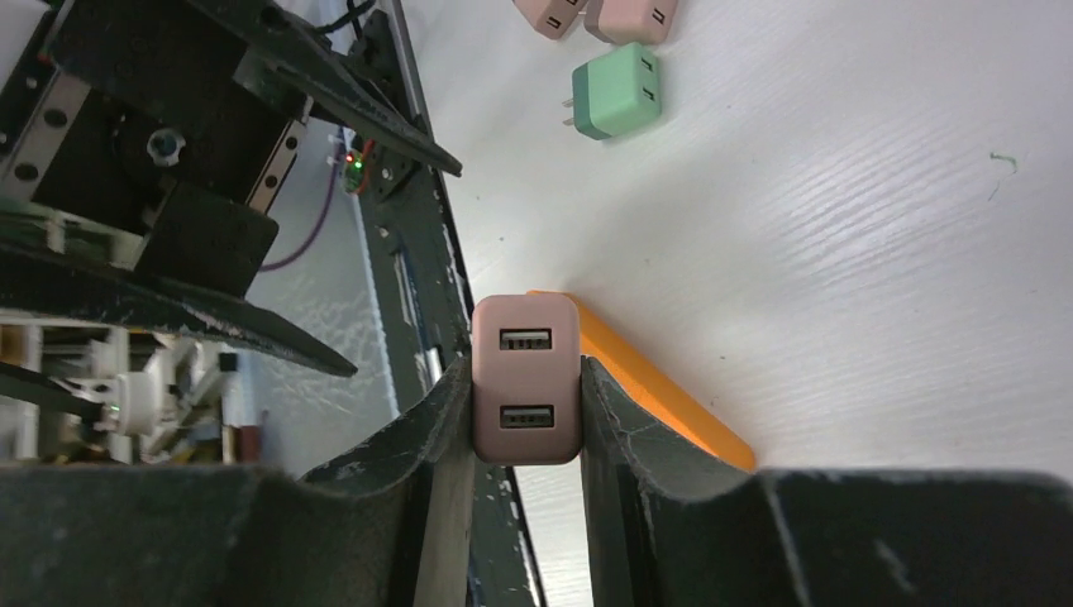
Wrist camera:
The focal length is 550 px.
[INFO] gripper opening for the pale pink USB plug seen at (527, 325): 0.024m.
[INFO] length estimate for the pale pink USB plug seen at (527, 325): 0.039m.
[INFO] front-most of the orange socket strip seen at (649, 386), the pale pink USB plug seen at (527, 325): The pale pink USB plug.
